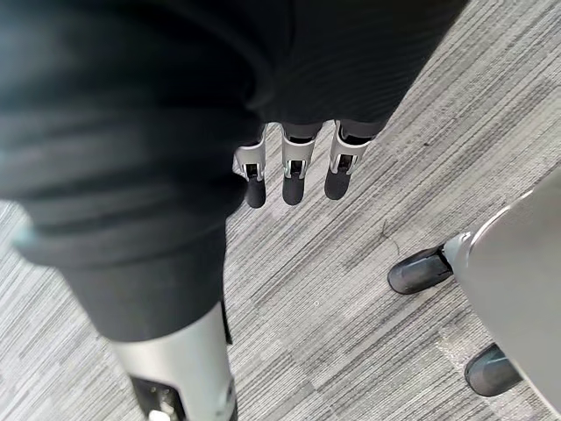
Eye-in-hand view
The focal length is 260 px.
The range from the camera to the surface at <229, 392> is 7 cm.
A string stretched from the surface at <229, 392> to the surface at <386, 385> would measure 59 cm.
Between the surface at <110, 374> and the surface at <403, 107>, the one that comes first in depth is the surface at <403, 107>.
